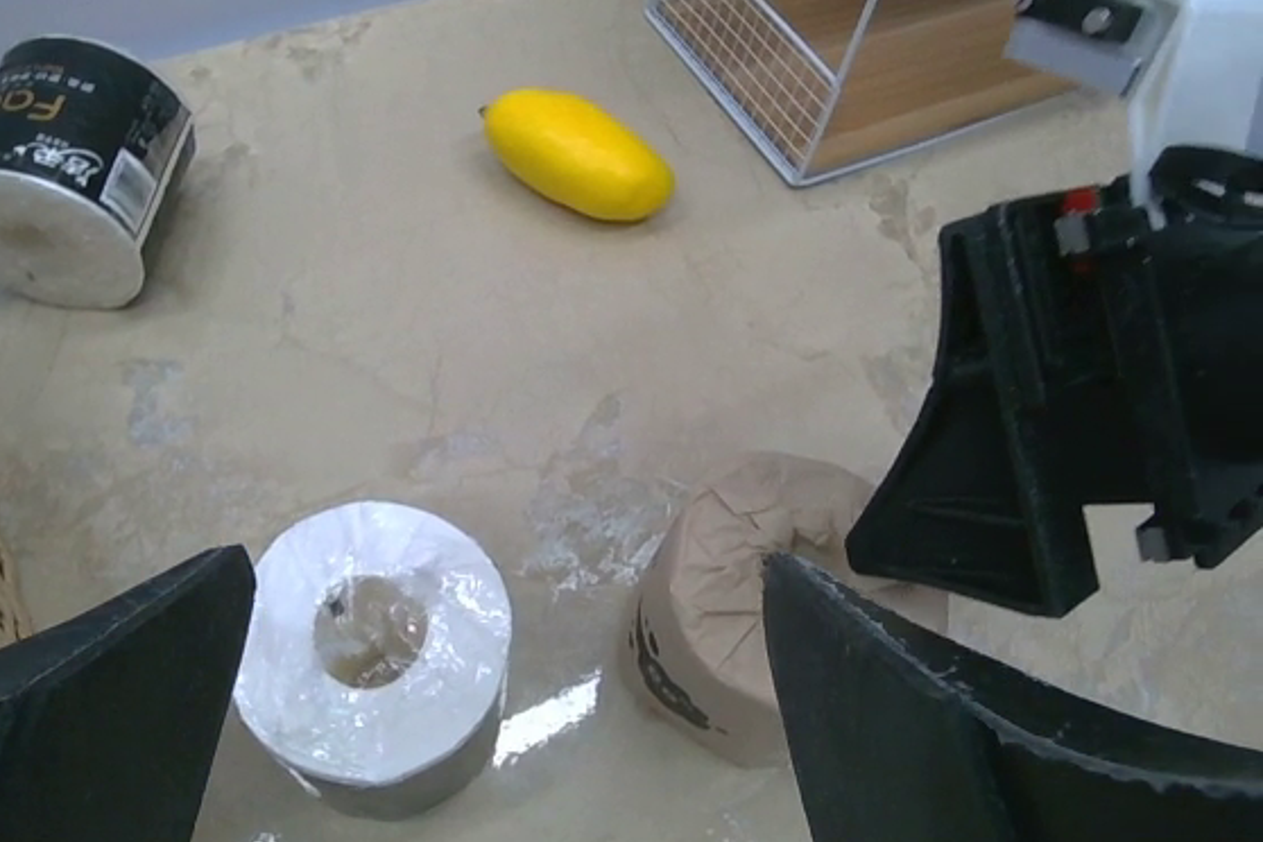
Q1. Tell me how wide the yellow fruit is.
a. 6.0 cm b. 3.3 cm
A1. a

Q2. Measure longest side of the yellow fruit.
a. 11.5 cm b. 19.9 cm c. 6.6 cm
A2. a

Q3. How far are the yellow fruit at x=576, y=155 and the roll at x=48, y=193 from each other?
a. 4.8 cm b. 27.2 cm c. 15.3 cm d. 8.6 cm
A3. b

